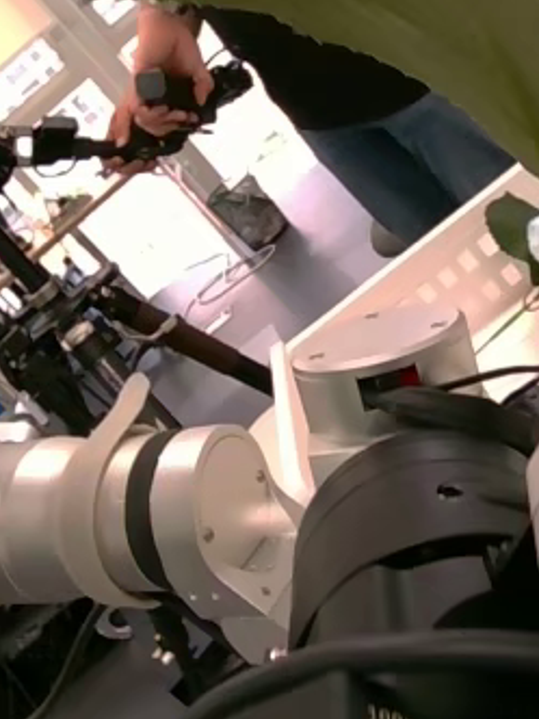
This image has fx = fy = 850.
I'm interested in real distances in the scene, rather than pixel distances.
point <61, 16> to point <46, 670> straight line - 294cm
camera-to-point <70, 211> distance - 424cm
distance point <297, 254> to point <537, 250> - 320cm
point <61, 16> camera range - 397cm
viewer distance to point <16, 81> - 414cm
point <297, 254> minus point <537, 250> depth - 317cm
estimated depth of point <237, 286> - 409cm
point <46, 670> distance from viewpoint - 243cm
